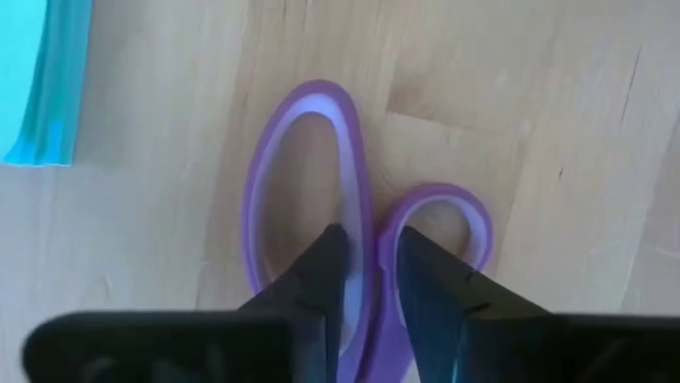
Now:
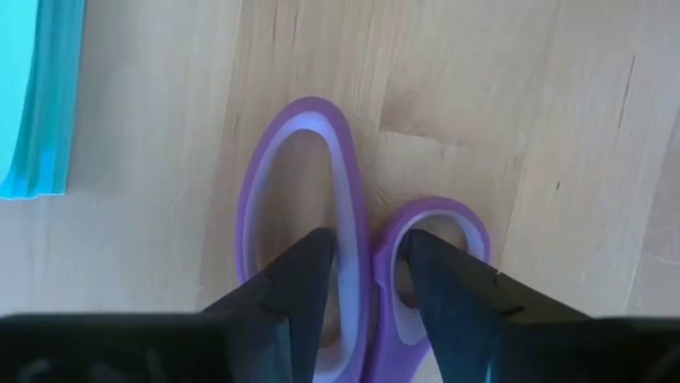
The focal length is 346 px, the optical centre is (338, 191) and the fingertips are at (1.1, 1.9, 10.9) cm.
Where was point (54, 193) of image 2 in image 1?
[61, 163]
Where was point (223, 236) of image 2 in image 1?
[226, 214]
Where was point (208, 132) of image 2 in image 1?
[215, 110]
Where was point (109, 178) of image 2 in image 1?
[114, 150]
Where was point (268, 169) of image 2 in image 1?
[276, 149]
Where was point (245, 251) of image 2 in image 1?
[252, 234]
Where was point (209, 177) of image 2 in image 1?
[215, 153]
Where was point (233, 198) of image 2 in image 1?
[236, 175]
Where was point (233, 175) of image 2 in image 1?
[237, 152]
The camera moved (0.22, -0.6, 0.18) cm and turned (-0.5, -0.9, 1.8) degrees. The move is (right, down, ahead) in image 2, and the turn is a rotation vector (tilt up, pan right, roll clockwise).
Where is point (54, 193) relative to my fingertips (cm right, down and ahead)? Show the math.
Match in image 1: (61, 163)
Lens distortion: small
Corrected for the turn = (61, 163) rotated by (0.5, 0.9, -1.8) degrees = (69, 169)
Shift in y = 169 − 193 = -24 px
Pixels from centre = 169 − 191 = -22 px
Depth = (focal length × move down − pixels from centre × move ahead) ÷ shift = (346 × (-0.6) − (-22) × 0.18) ÷ (-24) = (-207.6 − (-3.96)) ÷ (-24) = -203.64 ÷ (-24) = 8.5 cm
Right of the camera = (x − centre x) × depth ÷ focal length = (54 − 338) × 8.5 ÷ 346 = -7.0 cm
Down from the camera = (y − centre y) × depth ÷ focal length = (193 − 191) × 8.5 ÷ 346 = 0.0 cm
From the fingertips = (right, down, depth) − fingertips = (-7.0, 0.0, 8.5) − (1.1, 1.9, 10.9) = (-8.1, -1.9, -2.4) cm
Is that point where the fingertips would close? no
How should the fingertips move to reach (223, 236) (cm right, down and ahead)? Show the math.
Match in image 1: (226, 214)
Lens distortion: small
Corrected for the turn = (226, 214) rotated by (0.5, 0.9, -1.8) degrees = (233, 214)
Shift in y = 214 − 236 = -22 px
Pixels from centre = 214 − 191 = 23 px
Depth = (focal length × move down − pixels from centre × move ahead) ÷ shift = (346 × (-0.6) − 23 × 0.18) ÷ (-22) = (-207.6 − 4.14) ÷ (-22) = -211.74 ÷ (-22) = 9.6 cm
Right of the camera = (x − centre x) × depth ÷ focal length = (223 − 338) × 9.6 ÷ 346 = -3.2 cm
Down from the camera = (y − centre y) × depth ÷ focal length = (236 − 191) × 9.6 ÷ 346 = 1.2 cm
From the fingertips = (right, down, depth) − fingertips = (-3.2, 1.2, 9.6) − (1.1, 1.9, 10.9) = (-4.3, -0.7, -1.3) cm
Is that point where the fingertips would close? maybe
